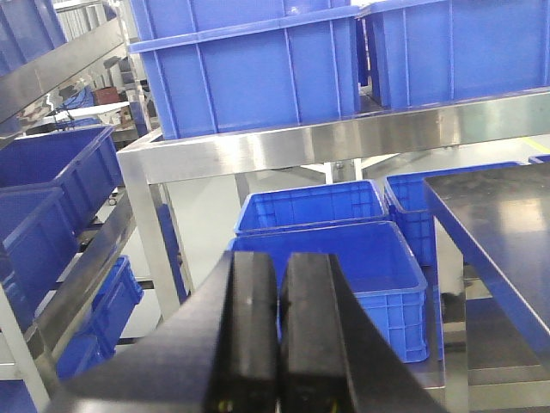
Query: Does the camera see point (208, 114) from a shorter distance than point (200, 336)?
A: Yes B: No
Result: B
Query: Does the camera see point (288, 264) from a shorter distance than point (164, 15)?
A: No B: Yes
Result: B
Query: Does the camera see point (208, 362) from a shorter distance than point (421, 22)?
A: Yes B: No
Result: A
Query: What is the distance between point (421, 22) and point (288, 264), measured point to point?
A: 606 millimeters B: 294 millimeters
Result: A
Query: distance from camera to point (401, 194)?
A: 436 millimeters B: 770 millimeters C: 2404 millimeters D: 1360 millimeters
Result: D
